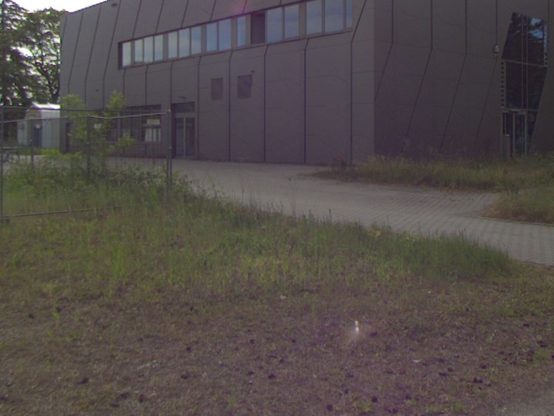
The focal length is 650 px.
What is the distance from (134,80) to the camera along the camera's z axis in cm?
3916

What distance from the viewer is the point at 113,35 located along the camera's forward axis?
40.8 m

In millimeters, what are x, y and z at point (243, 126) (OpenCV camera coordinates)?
(-1635, -3814, 31715)

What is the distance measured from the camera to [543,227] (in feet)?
35.8

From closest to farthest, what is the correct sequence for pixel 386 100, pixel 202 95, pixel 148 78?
pixel 386 100, pixel 202 95, pixel 148 78

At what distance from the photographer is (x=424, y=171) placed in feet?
63.4

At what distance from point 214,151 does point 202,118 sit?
201 cm

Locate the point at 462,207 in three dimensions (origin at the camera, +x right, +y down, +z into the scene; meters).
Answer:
(3.81, -0.04, 13.61)

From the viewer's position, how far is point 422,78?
2759cm

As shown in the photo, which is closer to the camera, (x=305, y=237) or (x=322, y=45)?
(x=305, y=237)

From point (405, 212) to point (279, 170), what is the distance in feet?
38.7

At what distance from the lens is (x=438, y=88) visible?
93.1ft

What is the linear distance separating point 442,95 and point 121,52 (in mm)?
21806

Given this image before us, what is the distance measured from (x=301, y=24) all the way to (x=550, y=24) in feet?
50.2

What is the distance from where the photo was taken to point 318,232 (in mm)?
9329

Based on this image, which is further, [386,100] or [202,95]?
[202,95]

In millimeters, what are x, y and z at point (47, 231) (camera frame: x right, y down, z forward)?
(-3281, 314, 9411)

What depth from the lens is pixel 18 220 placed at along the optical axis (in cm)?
1104

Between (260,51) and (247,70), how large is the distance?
1.37m

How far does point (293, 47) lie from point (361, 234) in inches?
827

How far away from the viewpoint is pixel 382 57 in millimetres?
25743

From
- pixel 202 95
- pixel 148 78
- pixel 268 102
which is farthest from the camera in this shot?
pixel 148 78

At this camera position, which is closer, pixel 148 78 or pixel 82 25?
pixel 148 78
